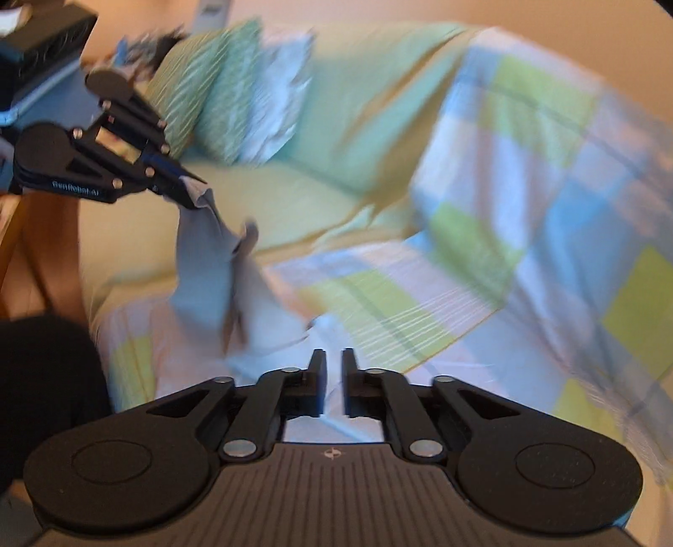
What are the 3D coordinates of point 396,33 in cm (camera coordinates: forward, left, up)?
(49.1, -12.8, 52.6)

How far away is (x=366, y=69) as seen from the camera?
0.565m

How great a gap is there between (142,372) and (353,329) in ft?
0.776

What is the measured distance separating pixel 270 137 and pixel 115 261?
518mm

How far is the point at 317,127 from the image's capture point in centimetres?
71.8

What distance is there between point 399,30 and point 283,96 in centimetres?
33.1

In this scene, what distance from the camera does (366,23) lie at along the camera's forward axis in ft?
1.849

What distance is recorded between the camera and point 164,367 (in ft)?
0.890

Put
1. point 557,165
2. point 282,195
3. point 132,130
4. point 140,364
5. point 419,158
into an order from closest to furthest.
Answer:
point 132,130, point 140,364, point 557,165, point 419,158, point 282,195

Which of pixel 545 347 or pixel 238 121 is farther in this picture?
pixel 238 121

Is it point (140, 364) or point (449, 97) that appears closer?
point (140, 364)

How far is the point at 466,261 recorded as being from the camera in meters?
0.482

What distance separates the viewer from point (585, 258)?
1.116 ft

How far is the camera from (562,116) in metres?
0.310

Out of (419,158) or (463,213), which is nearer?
(463,213)

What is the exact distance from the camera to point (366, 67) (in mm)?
562

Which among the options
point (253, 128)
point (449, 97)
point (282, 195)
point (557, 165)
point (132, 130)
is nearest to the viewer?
point (132, 130)

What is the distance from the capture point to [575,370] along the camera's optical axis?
376mm

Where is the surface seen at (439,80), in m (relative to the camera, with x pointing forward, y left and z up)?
(0.447, -0.184, 0.363)

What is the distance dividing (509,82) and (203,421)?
531 mm

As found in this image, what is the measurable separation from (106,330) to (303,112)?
2.273ft

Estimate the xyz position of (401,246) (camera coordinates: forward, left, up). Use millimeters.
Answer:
(551, -117, 71)

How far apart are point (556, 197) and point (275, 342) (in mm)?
409
